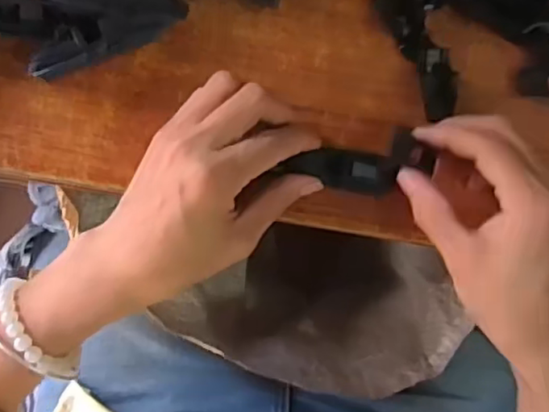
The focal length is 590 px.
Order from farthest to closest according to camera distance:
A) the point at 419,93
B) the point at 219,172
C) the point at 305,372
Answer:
the point at 305,372, the point at 419,93, the point at 219,172

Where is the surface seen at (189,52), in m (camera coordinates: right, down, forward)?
(-0.047, -0.085, 0.325)

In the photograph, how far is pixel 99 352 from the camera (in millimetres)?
419

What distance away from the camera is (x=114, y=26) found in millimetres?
303

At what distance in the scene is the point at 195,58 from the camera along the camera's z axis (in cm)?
32.5

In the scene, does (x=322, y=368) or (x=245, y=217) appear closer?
(x=245, y=217)

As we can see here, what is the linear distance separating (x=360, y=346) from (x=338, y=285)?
95 mm

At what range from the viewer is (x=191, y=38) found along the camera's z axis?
324mm

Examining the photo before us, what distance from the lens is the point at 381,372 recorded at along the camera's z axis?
41.8cm

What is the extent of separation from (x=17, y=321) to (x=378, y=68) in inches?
9.01

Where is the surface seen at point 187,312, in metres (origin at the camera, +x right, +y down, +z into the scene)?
(-0.065, 0.079, 0.450)

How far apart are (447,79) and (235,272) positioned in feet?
0.807

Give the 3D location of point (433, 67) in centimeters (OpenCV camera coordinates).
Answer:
(9.0, -7.8, 32.4)

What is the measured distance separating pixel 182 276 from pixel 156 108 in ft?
0.323

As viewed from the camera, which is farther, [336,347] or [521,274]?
[336,347]

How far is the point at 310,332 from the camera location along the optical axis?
0.470m

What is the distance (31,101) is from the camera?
0.324m

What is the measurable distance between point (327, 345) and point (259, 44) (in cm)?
23.8

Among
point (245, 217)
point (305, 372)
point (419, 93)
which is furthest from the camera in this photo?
point (305, 372)

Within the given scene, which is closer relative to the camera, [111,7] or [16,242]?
[111,7]

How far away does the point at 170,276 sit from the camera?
0.281 m

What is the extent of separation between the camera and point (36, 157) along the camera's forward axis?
0.321m

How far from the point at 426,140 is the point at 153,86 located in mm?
151
